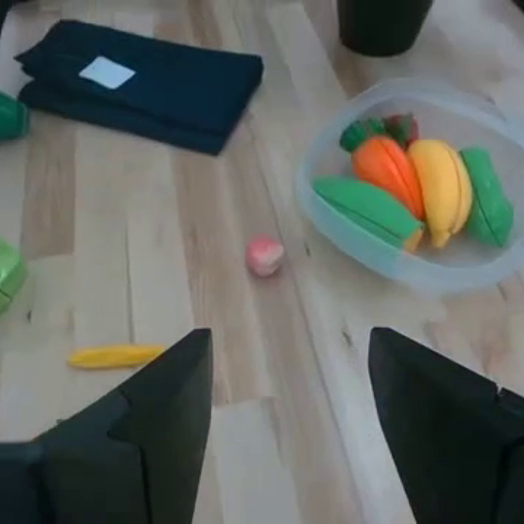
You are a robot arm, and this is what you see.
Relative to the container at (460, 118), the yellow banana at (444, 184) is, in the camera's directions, 3.1 cm left, 6.1 cm down and 4.3 cm back.
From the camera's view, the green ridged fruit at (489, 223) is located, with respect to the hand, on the right.
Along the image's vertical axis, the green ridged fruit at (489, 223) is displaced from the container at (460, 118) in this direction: down.
